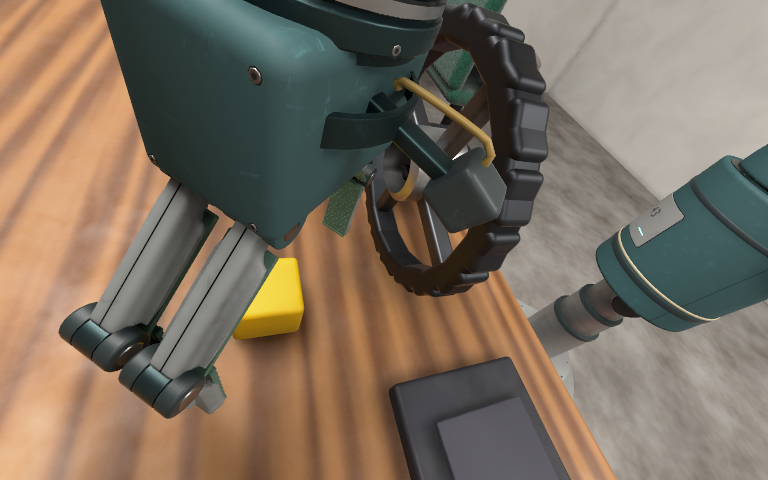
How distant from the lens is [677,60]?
112.39 inches

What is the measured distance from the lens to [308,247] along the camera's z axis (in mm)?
374

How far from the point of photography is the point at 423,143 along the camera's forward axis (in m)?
0.120

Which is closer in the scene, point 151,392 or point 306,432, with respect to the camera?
point 151,392

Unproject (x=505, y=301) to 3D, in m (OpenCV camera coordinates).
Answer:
(0.169, 0.086, 0.425)

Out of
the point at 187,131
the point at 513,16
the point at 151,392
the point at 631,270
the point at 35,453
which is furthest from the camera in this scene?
the point at 513,16

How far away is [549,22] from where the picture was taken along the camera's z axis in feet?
10.833

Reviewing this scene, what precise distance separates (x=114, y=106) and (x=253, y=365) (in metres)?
0.406

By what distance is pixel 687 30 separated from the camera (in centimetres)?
278.6

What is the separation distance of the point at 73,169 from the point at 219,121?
0.389 metres

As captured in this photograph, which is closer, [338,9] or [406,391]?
[338,9]

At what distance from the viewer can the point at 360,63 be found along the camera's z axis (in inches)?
3.60

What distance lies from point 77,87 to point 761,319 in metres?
3.721

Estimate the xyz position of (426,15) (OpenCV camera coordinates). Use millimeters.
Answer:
(12, -66, 89)

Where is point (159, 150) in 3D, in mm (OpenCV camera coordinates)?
(-82, -32, 111)

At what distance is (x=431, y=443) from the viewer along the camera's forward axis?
264 mm

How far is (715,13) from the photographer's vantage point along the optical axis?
2620mm

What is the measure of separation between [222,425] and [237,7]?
0.924 ft

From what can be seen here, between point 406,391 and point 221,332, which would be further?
point 406,391

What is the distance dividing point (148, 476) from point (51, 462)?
6.0cm

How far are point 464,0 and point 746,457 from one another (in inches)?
96.61

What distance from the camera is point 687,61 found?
279.1cm

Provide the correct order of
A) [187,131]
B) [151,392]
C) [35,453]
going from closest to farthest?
[187,131], [151,392], [35,453]
